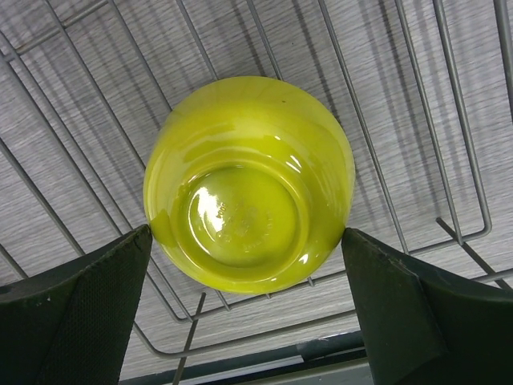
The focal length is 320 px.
Gripper pointing at the yellow bowl at (x=250, y=178) with under 5 centimetres of offset from its axis?
(A) Yes
(B) No
(A) Yes

